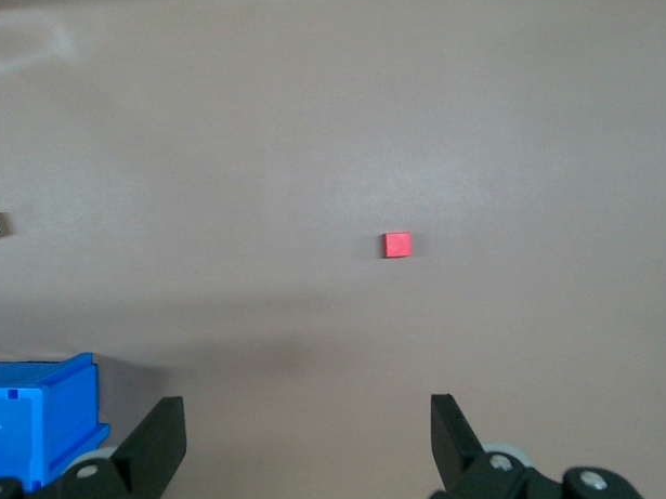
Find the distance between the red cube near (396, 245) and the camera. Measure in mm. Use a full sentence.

From where the picture was taken, the red cube near (396, 245) is about 617 mm away.

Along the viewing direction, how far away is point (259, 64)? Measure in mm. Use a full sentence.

Relative to the camera, point (259, 64) sits at a depth of 634 mm.

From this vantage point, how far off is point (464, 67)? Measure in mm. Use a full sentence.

The camera's distance to point (464, 67) comes out to 622 mm.

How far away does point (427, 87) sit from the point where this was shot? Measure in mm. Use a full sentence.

The depth of point (427, 87) is 626 mm.

